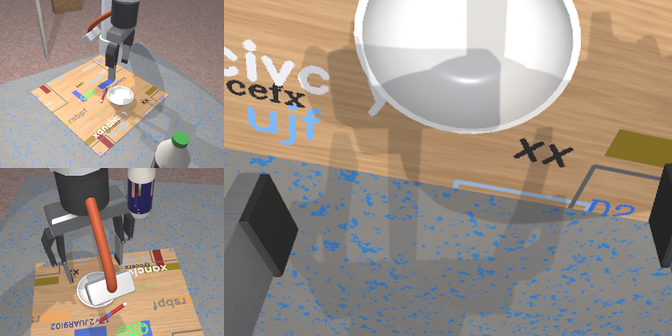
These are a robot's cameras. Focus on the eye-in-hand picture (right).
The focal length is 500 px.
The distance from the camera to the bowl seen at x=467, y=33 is 0.212 m.
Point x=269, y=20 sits 0.220 m from the camera.
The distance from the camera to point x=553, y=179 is 0.278 m.
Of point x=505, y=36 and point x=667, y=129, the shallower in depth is point x=505, y=36.
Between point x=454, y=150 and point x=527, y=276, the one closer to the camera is point x=454, y=150.
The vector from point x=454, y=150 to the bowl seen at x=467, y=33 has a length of 0.073 m.
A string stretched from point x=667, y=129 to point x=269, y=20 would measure 0.195 m.
